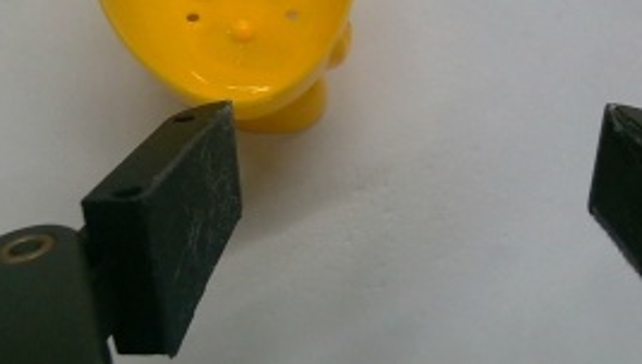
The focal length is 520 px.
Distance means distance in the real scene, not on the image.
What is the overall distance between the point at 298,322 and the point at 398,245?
0.039 metres

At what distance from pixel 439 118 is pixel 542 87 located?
4.7 centimetres

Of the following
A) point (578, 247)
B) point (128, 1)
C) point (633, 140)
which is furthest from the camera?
point (578, 247)

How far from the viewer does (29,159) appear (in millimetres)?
175

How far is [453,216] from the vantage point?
17.3 cm

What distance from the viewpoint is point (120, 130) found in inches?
7.11

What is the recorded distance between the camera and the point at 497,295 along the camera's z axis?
164 mm

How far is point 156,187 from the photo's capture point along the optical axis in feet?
0.259

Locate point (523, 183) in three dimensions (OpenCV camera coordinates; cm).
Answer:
(7.3, 0.1, 18.0)

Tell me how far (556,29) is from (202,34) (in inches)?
5.75

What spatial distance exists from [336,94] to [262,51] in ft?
0.114

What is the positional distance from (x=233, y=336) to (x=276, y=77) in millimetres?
77

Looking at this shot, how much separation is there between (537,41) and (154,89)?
0.498 ft

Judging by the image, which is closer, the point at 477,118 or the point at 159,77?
the point at 159,77

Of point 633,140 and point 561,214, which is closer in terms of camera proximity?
point 633,140

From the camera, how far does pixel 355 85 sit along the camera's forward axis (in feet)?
0.632

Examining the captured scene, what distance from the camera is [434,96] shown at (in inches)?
7.57

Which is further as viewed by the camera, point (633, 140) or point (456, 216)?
point (456, 216)

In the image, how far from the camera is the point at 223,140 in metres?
0.102

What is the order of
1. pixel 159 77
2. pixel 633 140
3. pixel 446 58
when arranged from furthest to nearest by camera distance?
1. pixel 446 58
2. pixel 159 77
3. pixel 633 140

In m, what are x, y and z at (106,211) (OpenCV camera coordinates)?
(-0.029, 0.004, 0.076)

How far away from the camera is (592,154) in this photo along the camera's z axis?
186 millimetres

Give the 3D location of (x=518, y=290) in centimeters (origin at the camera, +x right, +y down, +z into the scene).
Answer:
(6.4, 3.5, 16.4)
